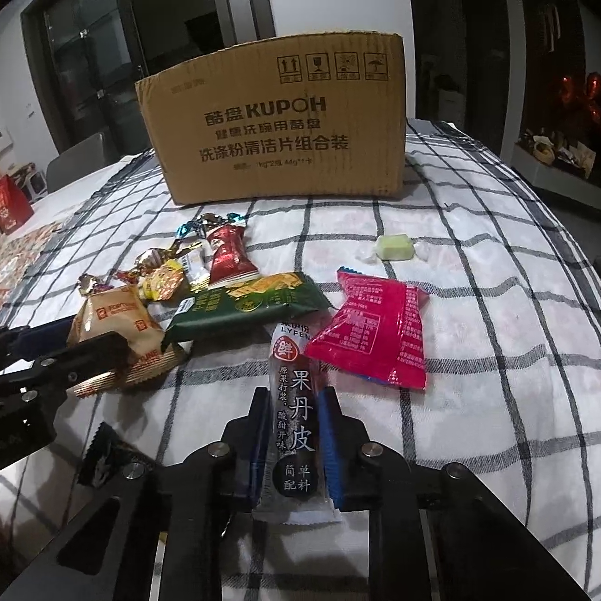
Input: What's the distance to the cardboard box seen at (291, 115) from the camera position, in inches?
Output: 7.2 inches
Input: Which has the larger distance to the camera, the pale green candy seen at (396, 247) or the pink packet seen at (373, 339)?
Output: the pale green candy
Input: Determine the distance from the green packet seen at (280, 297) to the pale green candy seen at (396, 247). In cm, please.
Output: 9.0 centimeters
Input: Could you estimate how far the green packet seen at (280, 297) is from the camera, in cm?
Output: 14.5 centimeters
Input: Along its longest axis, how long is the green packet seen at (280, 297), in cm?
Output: 8.2 centimeters
